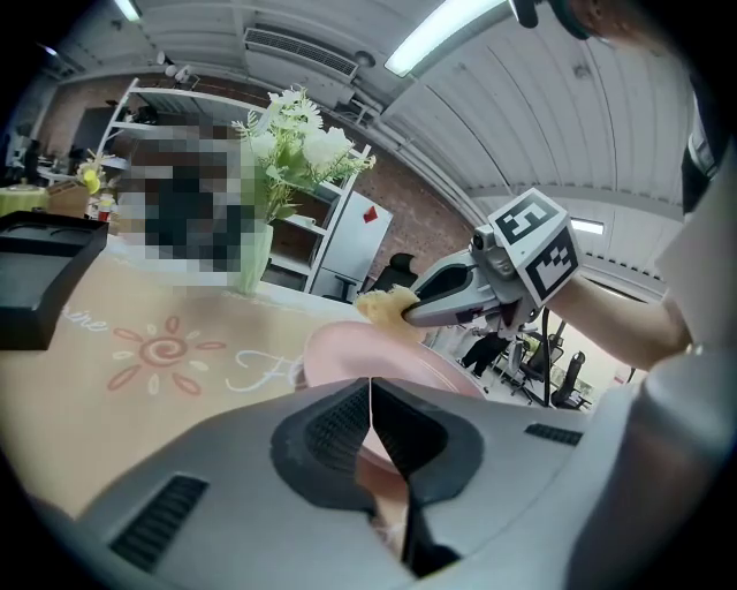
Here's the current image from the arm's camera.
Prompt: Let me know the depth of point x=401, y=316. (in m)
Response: 0.205 m

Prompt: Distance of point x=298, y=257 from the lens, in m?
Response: 2.012 m

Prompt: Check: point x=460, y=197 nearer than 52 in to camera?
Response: No

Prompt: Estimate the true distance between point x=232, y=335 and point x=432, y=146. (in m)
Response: 3.094 m

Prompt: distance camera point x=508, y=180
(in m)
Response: 1.887 m

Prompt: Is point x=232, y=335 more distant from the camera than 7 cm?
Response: Yes

